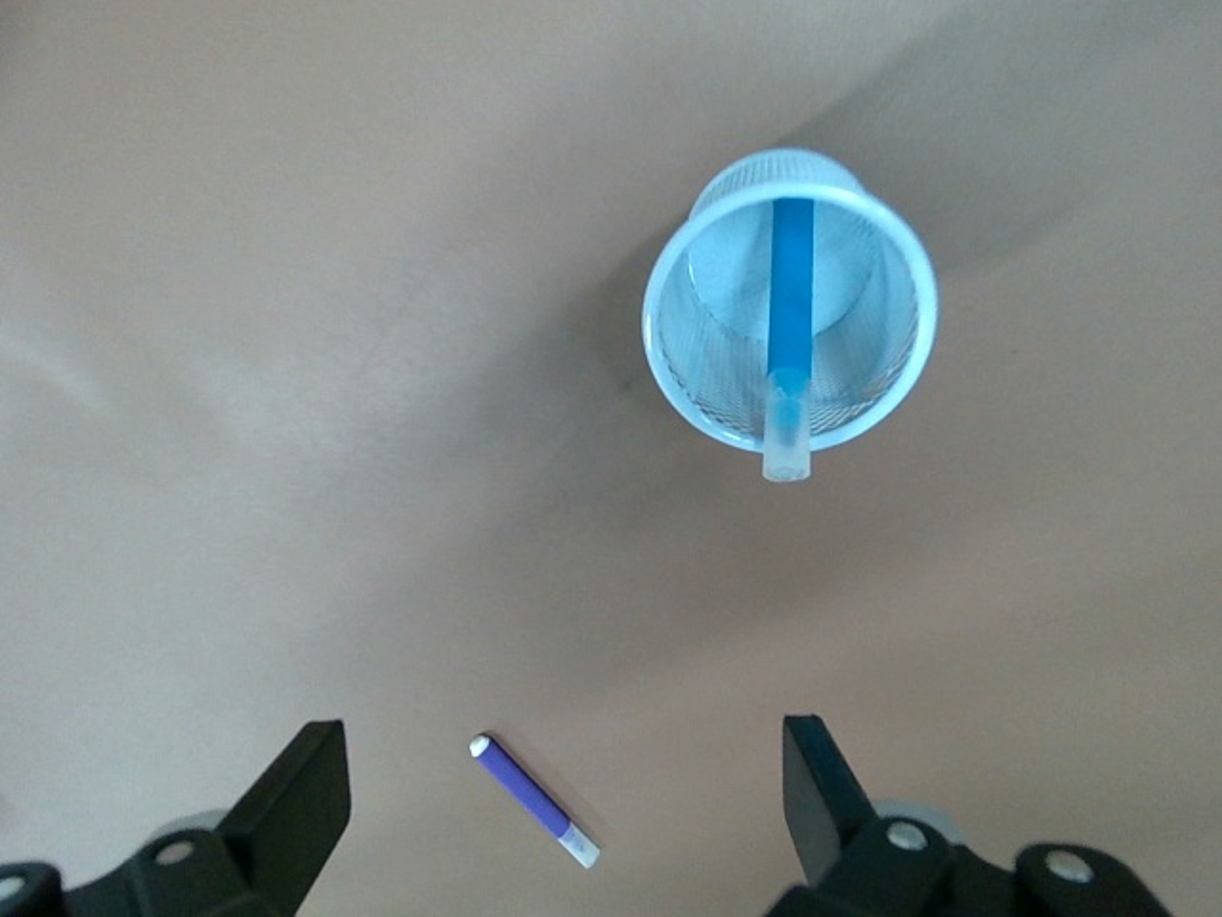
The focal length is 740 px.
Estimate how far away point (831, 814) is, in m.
0.11
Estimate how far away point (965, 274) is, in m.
0.30
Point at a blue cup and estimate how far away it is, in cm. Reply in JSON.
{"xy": [669, 362], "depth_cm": 25.6}
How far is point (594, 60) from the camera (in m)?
0.29
